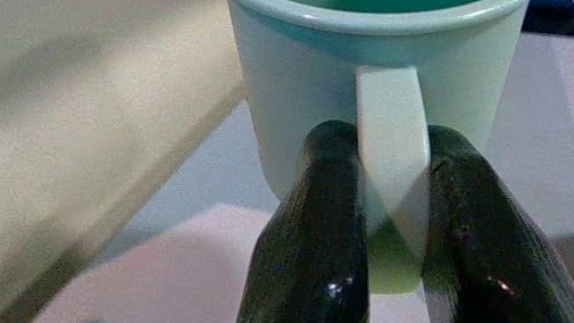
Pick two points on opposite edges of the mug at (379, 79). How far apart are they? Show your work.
Real size ~ 7.1 cm
Endpoints: (233, 24), (492, 122)
Size in pixels = sqrt((492 - 233)**2 + (122 - 24)**2) = 277 px
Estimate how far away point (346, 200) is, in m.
0.07
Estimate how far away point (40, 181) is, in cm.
27.6
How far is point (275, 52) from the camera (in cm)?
9.7
